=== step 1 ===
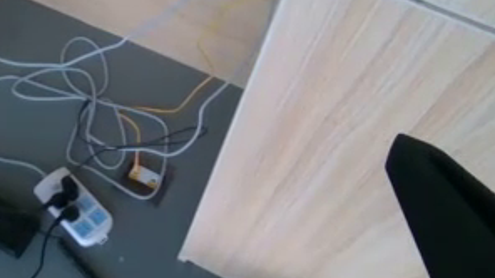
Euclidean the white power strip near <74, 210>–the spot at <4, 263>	0.160 meters
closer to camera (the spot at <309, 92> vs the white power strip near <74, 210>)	the spot at <309, 92>
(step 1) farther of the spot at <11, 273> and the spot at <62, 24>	the spot at <62, 24>
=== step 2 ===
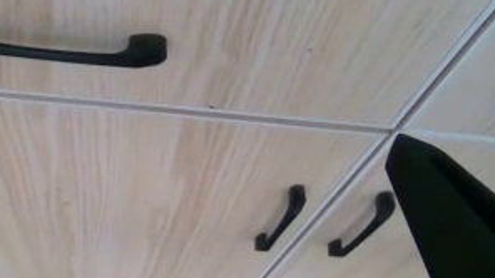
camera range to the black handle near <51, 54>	0.282 meters
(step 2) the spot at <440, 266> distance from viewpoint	0.116 meters
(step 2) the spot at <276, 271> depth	0.630 meters
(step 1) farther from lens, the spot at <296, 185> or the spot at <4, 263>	the spot at <4, 263>
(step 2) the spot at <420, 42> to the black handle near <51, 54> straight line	0.194 meters
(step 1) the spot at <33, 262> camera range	0.948 meters
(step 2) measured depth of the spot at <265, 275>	0.636 meters
